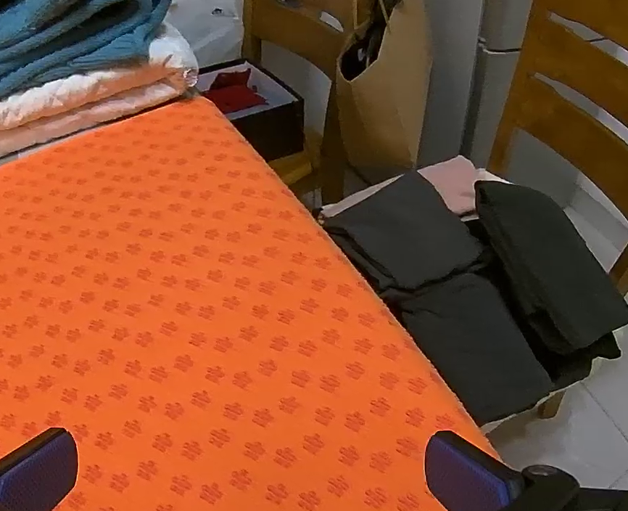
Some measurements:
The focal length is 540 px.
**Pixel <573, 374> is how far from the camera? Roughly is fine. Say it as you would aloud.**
sixty-nine centimetres

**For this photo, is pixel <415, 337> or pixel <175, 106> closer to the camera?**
pixel <175, 106>

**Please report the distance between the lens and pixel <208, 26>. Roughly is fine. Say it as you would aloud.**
one hundred ten centimetres

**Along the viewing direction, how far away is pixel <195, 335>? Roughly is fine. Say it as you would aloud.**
thirty-four centimetres

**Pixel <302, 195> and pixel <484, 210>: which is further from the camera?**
pixel <302, 195>

